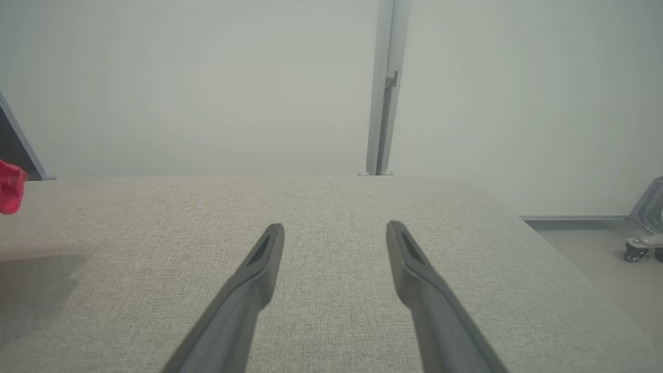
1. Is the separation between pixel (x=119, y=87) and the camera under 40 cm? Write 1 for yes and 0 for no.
0
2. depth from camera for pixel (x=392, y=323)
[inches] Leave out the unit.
7.8
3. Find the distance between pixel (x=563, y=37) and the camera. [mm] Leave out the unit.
586
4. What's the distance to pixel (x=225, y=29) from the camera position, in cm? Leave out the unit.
55.8
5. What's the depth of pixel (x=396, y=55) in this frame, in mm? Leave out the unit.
598
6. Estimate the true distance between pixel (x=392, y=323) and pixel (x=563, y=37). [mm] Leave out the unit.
818
